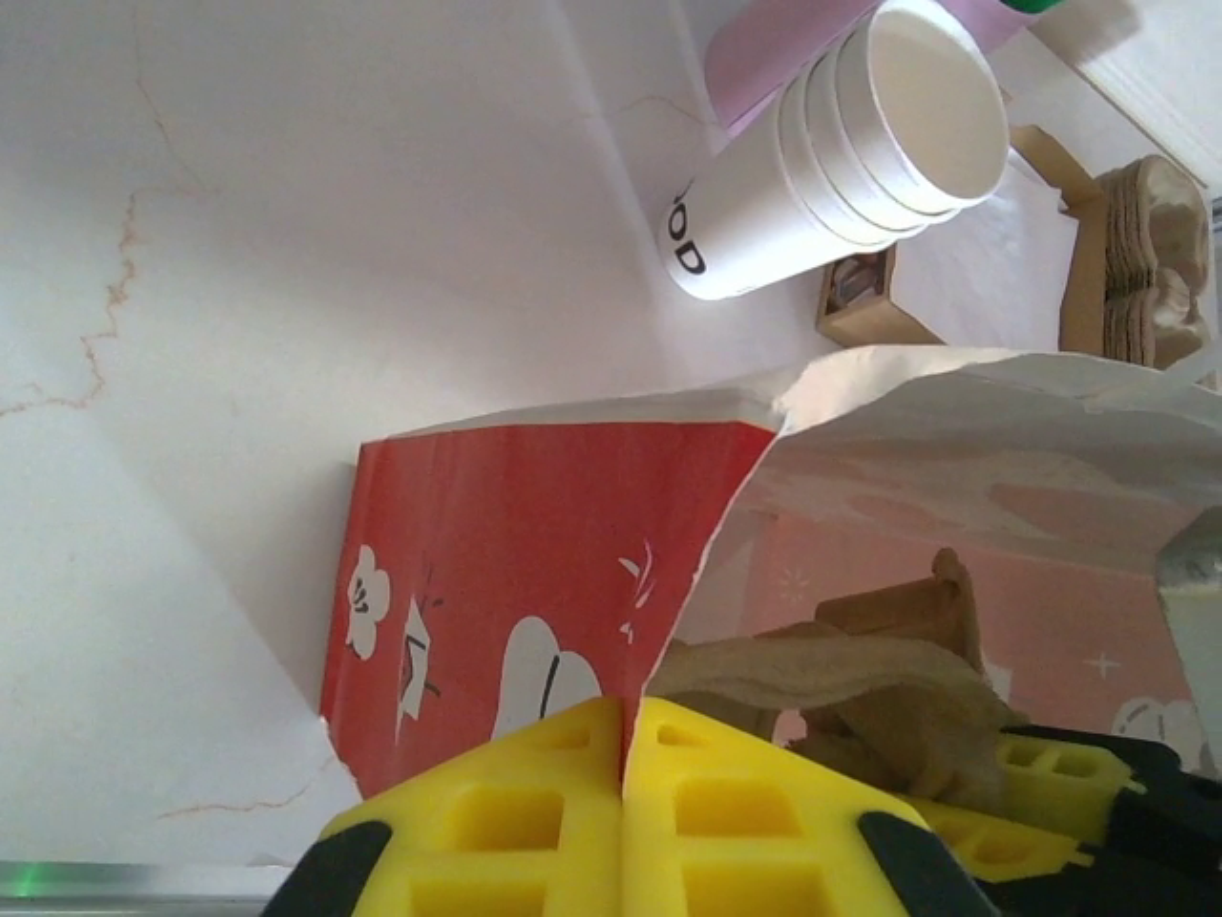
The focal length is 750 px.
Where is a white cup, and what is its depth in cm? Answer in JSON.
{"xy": [739, 230], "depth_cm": 35.3}
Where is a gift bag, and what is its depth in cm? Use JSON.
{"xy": [531, 553], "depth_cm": 11.4}
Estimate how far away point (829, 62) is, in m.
0.292
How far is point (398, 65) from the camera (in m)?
0.350
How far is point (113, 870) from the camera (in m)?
0.252
